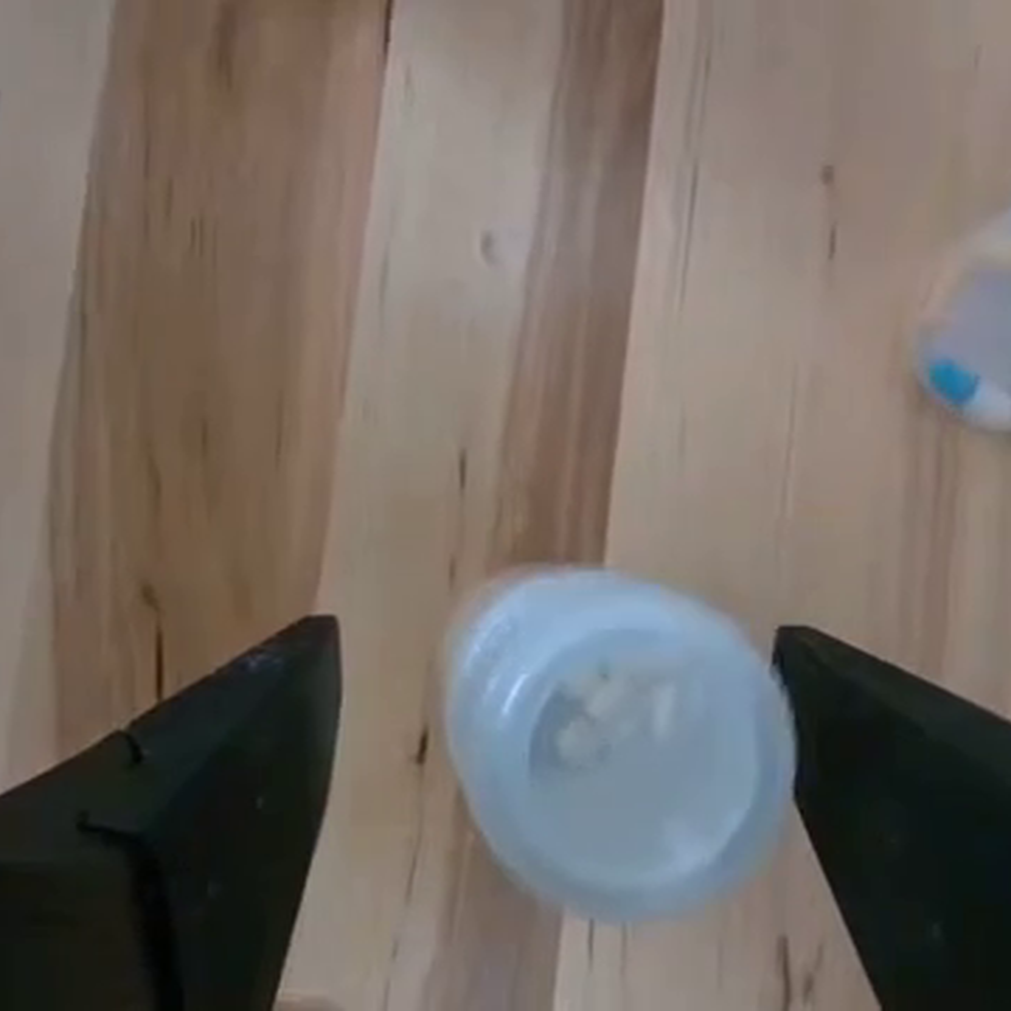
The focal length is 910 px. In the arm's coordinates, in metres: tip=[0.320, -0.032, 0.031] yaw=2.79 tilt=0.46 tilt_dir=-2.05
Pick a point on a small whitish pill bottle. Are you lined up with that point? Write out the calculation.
Small whitish pill bottle: at (616, 737)
Spot straight below the gripper: (571, 672)
Error right in the image: about 0.001 m
Error up in the image: about -0.005 m
Image right, in the arm's axes = (cos(yaw), sin(yaw)) = (cos(2.79), sin(2.79)) = (-0.939, 0.344)
Image up, in the arm's axes = (-sin(yaw), cos(yaw)) = (-0.344, -0.939)
Move = error right * image right + error up * image up = 0.001 * (-0.939, 0.344) + (-0.005) * (-0.344, -0.939) = (0.001, 0.005) m
Target = tip + move = (0.320, -0.032) + (0.001, 0.005) = (0.321, -0.027) m
Length of the move = sqrt(0.001^2 + 0.005^2) = 0.005 m
Lined up (within 0.02 m)? 0.005 < 0.02, so yes
